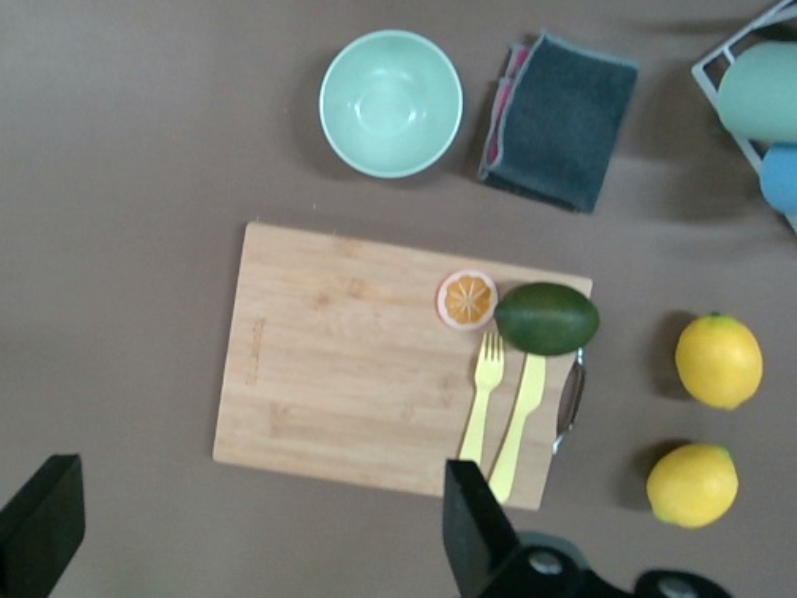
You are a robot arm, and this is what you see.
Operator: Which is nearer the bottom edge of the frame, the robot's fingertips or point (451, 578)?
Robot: Point (451, 578).
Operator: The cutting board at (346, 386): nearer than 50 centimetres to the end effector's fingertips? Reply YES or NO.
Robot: YES.
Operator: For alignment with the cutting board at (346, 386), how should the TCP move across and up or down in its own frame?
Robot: Right 0.050 metres, then down 0.120 metres.
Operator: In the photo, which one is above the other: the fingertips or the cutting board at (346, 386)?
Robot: The cutting board at (346, 386).
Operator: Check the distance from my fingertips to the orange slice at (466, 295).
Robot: 0.437 metres.
